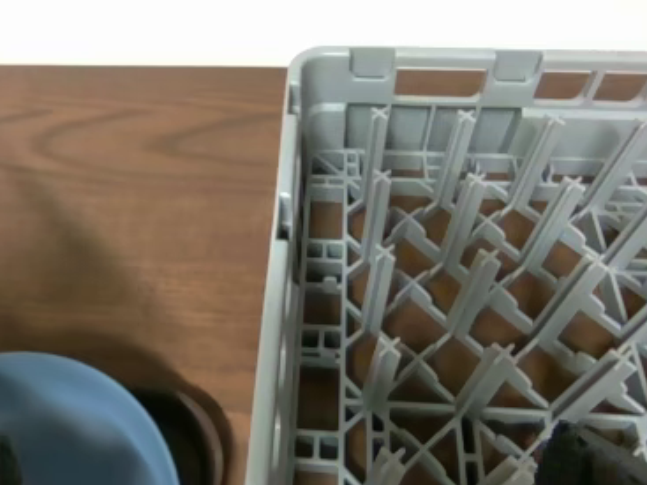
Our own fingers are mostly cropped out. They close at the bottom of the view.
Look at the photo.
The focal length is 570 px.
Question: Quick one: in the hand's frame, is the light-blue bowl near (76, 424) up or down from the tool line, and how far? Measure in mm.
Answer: The up/down move of the end effector in its own frame that lines it up with the light-blue bowl near (76, 424) is 144 millimetres down.

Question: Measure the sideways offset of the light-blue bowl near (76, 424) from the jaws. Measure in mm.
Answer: For the light-blue bowl near (76, 424): 114 millimetres to the left.

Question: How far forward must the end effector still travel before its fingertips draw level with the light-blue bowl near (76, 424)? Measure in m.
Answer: Roughly 0.188 metres ahead of the tips.

